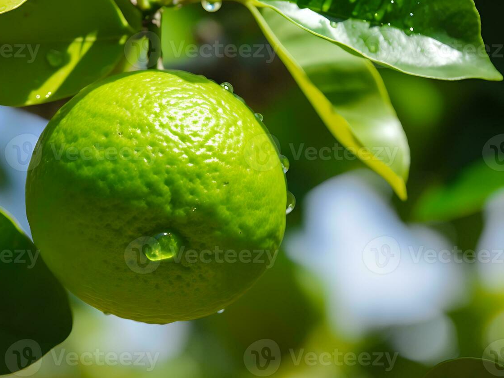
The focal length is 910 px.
Question: Taking the textured lime peel located at (x=157, y=191) as the closer one, how much farther is the fruit stem located at (x=154, y=37)?
A) 15.4 centimeters
B) 7.2 centimeters
C) 3.4 centimeters
Answer: C

Question: the depth at the glossy leaf located at (x=28, y=43)?
A) 7.6 centimeters
B) 12.1 centimeters
C) 19.3 centimeters
D) 30.9 centimeters
Answer: C

Question: What distance separates the spot at (x=357, y=24) from the camera?
A) 34.6 centimeters
B) 64.2 centimeters
C) 18.7 centimeters
D) 10.1 centimeters
Answer: C

Question: Estimate the distance from the camera to the spot at (x=12, y=295).
A) 31.3 centimeters
B) 19.6 centimeters
Answer: B

Question: Tell me how far into the scene the spot at (x=2, y=82) sits, measured from the camera.
A) 11.7 centimeters
B) 19.0 centimeters
Answer: B

